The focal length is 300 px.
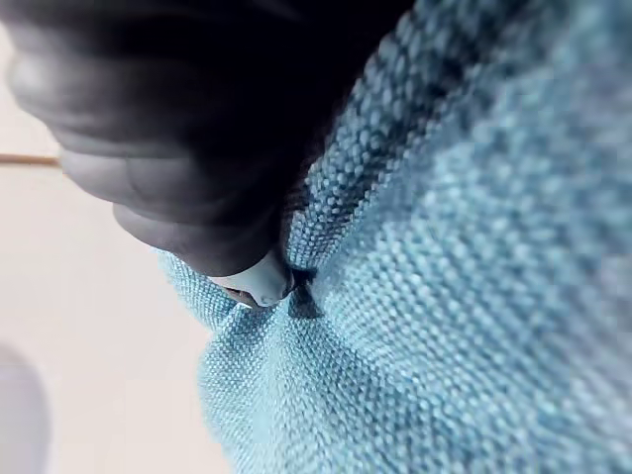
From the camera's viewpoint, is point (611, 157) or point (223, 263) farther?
point (223, 263)

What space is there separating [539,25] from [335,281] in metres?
0.046

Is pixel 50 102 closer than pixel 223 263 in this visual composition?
Yes

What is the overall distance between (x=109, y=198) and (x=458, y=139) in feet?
0.176

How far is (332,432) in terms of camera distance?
61 mm

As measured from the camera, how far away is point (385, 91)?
4.3 cm

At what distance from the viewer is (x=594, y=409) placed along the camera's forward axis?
0.034 m

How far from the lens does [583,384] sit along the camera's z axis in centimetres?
3.5

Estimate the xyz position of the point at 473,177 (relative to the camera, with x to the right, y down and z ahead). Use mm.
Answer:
(20, -8, 40)

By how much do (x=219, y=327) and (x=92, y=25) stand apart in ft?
0.318

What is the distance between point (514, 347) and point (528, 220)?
0.66 inches

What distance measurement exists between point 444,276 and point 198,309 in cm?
9.7

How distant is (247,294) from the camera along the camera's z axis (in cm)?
9.3

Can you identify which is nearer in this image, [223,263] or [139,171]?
[139,171]

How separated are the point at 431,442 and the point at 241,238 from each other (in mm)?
50

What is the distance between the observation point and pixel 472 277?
1.63 inches

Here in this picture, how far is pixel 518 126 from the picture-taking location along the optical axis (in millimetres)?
36

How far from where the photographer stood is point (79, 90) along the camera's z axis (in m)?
0.035

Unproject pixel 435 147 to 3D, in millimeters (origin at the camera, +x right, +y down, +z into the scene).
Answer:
(17, -12, 43)

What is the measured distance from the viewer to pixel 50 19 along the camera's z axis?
31 millimetres

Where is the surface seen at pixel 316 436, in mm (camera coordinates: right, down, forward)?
(0, 45, 65)
